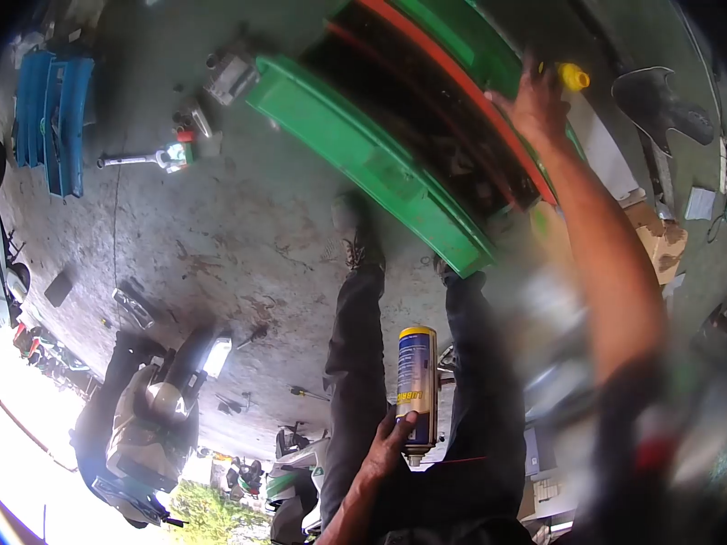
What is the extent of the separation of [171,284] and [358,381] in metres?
1.004

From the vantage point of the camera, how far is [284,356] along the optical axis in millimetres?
1325

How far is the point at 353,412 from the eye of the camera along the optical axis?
444 mm

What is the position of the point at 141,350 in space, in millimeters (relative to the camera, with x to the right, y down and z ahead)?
(-1505, 510, 1388)

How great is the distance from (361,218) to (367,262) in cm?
11.2

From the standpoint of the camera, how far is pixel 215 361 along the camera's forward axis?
4.691 ft

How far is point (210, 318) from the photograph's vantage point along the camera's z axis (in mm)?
1143

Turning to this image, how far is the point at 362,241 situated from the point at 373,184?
25.3 centimetres

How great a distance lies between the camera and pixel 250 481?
4.117 metres

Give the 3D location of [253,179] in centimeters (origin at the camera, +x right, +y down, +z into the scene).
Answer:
(-29.8, -25.6, 69.1)

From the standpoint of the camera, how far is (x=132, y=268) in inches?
37.87

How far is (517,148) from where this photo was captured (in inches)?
16.16

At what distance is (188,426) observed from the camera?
87.6 cm

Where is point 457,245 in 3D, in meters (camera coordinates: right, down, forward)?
(0.183, -0.053, 0.519)

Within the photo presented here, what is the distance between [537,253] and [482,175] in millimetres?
326

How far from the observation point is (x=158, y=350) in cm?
145.6

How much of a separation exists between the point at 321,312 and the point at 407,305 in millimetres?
339
